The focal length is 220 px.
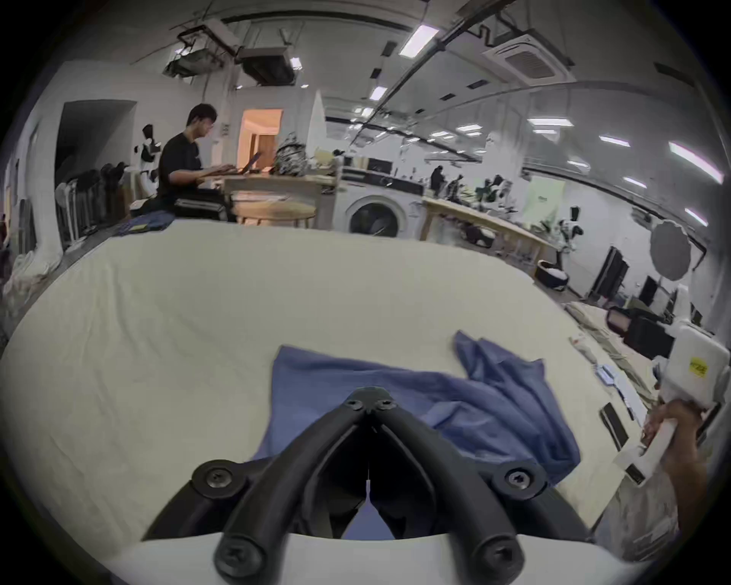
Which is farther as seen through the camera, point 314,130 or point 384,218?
point 314,130

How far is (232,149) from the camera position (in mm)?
4379

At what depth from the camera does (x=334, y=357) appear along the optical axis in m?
0.328

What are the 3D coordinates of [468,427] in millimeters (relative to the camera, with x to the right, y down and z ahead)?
(140, 183, 237)

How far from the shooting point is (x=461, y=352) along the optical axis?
39.0 cm

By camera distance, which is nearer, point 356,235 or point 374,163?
point 356,235

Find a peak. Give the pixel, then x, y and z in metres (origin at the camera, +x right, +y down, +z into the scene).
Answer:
(475, 355), at (0.214, 0.122, 0.378)

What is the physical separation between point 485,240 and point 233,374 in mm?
4627

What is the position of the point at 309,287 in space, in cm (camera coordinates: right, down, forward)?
(-12.9, -1.2, 49.0)

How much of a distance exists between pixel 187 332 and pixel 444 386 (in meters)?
0.434

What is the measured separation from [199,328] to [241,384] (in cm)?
14.6

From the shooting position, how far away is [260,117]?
426.3 centimetres

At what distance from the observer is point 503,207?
3.645 m

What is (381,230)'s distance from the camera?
4.919ft

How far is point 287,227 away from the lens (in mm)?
848

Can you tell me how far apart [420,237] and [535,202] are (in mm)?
4505

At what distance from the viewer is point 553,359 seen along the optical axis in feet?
1.384
